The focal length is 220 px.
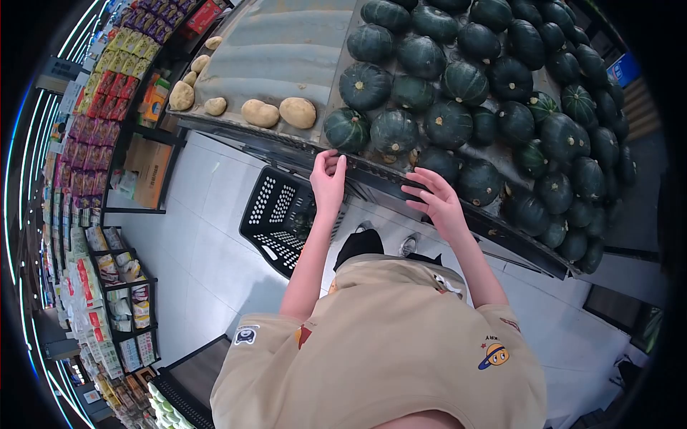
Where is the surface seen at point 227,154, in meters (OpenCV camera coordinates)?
(-1.026, -0.626, 1.734)

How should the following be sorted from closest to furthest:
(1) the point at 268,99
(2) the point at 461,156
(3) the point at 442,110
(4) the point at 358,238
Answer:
(3) the point at 442,110, (2) the point at 461,156, (1) the point at 268,99, (4) the point at 358,238

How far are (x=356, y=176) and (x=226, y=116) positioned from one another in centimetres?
46.4

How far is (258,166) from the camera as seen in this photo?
1697 millimetres

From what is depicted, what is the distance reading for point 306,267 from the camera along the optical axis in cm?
38.2

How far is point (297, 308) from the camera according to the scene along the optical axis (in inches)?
14.67

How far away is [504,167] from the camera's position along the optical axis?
0.369 metres

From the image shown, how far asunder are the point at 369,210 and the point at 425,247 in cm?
43.4

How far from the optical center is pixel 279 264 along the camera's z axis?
0.906 meters

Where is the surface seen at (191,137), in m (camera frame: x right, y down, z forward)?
(-1.699, -0.977, 1.945)

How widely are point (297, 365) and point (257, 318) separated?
17.3 centimetres

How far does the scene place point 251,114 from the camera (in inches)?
18.95

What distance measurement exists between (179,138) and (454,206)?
2.837 m

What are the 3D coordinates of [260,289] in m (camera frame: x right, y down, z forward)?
(-0.649, 0.540, 1.638)

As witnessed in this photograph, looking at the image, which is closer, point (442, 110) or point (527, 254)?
point (442, 110)

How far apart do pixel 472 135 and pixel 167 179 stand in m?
2.840

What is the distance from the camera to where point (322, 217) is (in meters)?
0.384

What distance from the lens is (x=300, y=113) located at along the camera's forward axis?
0.442 metres

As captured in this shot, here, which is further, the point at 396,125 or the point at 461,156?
the point at 461,156

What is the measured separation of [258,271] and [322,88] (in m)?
1.503

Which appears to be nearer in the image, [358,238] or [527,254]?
[527,254]

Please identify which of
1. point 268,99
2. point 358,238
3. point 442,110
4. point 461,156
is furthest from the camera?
point 358,238

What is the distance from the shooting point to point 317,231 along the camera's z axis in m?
0.385
